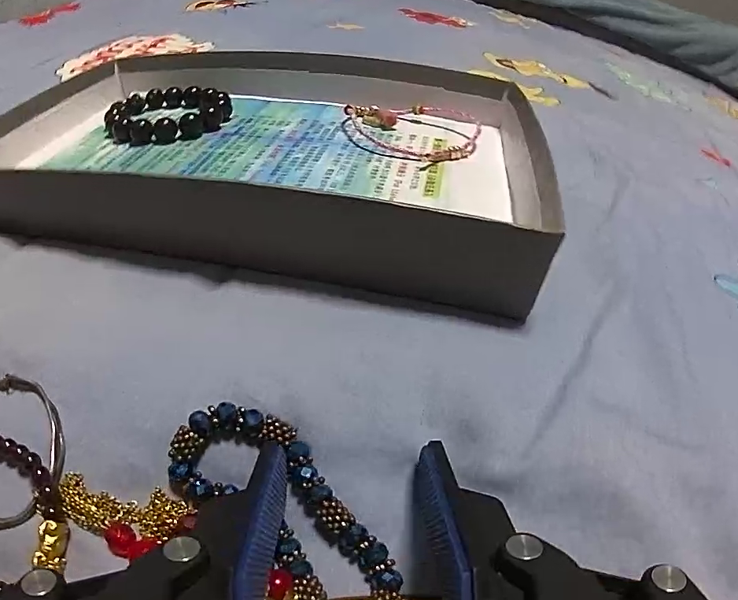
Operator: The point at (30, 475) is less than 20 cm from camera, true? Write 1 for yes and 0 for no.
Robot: 1
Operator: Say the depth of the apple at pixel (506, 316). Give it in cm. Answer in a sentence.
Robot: This image doesn't seem to have an apple in it.
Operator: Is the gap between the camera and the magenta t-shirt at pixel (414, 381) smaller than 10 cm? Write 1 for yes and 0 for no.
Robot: The camera can't see the magenta t-shirt from here.
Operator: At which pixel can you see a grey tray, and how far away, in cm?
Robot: (237, 227), 15.5 cm
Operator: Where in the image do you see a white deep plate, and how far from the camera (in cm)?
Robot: This photo doesn't show any white deep plate.
